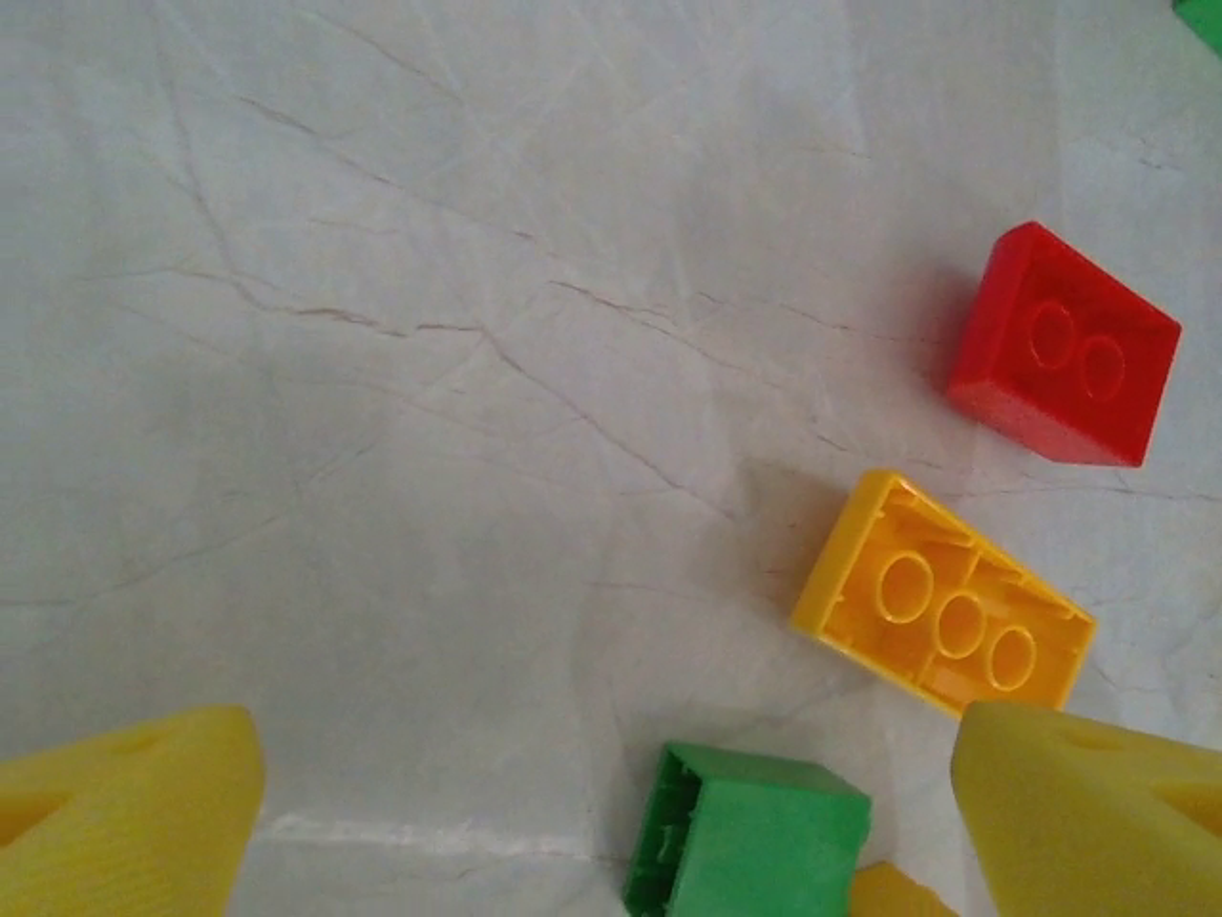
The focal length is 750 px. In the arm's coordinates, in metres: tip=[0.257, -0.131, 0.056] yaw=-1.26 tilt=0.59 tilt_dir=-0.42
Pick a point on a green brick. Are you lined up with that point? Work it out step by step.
Green brick: pixel (755, 831)
Spot straight below the gripper: (512, 663)
Gap right in the image: about 0.038 m
Gap up in the image: about -0.031 m
Image right, in the arm's axes = (cos(yaw), sin(yaw)) = (cos(-1.26), sin(-1.26)) = (0.306, -0.952)
Image up, in the arm's axes = (-sin(yaw), cos(yaw)) = (0.952, 0.306)
Move = gap right * image right + gap up * image up = 0.038 * (0.306, -0.952) + (-0.031) * (0.952, 0.306) = (-0.018, -0.046) m
Target = tip + move = (0.257, -0.131) + (-0.018, -0.046) = (0.239, -0.177) m
Length of the move = sqrt((-0.018)^2 + (-0.046)^2) = 0.049 m
Lined up (within 0.02 m)? 0.049 >= 0.02, so no
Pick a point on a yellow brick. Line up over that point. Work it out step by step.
Yellow brick: pixel (942, 616)
Spot straight below the gripper: (512, 663)
Gap right in the image: about 0.078 m
Gap up in the image: about 0.003 m
Image right, in the arm's axes = (cos(yaw), sin(yaw)) = (cos(-1.26), sin(-1.26)) = (0.306, -0.952)
Image up, in the arm's axes = (-sin(yaw), cos(yaw)) = (0.952, 0.306)
Move = gap right * image right + gap up * image up = 0.078 * (0.306, -0.952) + 0.003 * (0.952, 0.306) = (0.027, -0.073) m
Target = tip + move = (0.257, -0.131) + (0.027, -0.073) = (0.284, -0.204) m
Length of the move = sqrt(0.027^2 + (-0.073)^2) = 0.078 m
Already lined up (within 0.02 m)? 0.078 >= 0.02, so no
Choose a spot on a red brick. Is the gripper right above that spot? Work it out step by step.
Red brick: pixel (1064, 344)
Spot straight below the gripper: (512, 663)
Gap right in the image: about 0.103 m
Gap up in the image: about 0.055 m
Image right, in the arm's axes = (cos(yaw), sin(yaw)) = (cos(-1.26), sin(-1.26)) = (0.306, -0.952)
Image up, in the arm's axes = (-sin(yaw), cos(yaw)) = (0.952, 0.306)
Move = gap right * image right + gap up * image up = 0.103 * (0.306, -0.952) + 0.055 * (0.952, 0.306) = (0.084, -0.081) m
Target = tip + move = (0.257, -0.131) + (0.084, -0.081) = (0.341, -0.212) m
Length of the move = sqrt(0.084^2 + (-0.081)^2) = 0.117 m
Lined up (within 0.02 m)? 0.117 >= 0.02, so no
